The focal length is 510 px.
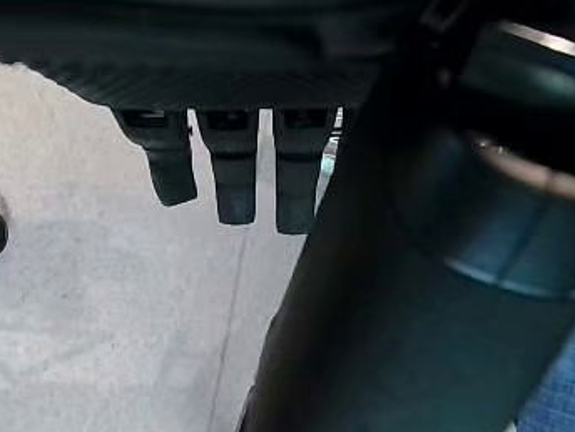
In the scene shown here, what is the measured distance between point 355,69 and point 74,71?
0.117 ft

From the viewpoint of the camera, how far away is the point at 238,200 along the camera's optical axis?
15.4cm

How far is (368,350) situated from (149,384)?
0.62m

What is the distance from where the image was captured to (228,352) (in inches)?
26.22

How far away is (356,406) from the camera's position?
0.06 meters

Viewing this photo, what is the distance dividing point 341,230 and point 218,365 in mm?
644

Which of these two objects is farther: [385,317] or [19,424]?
[19,424]

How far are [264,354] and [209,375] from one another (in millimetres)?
626

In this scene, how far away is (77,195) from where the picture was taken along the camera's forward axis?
0.58m

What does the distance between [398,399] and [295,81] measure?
43 mm

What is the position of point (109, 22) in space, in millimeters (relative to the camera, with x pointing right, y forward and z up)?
(-19, 58, 21)

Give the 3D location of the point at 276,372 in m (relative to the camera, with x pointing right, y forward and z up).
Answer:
(-0.001, 0.064, -0.021)

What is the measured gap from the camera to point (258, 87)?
0.240 ft

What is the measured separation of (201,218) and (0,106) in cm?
24.0

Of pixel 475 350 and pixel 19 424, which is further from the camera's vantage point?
pixel 19 424

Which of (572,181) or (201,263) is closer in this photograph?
(572,181)

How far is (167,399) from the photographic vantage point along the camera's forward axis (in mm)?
631

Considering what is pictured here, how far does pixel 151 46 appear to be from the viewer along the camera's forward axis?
0.06 metres

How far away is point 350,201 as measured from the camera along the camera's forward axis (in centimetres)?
5.6

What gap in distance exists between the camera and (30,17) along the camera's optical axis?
0.186ft

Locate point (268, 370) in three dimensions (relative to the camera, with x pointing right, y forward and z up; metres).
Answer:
(-0.003, 0.067, -0.021)
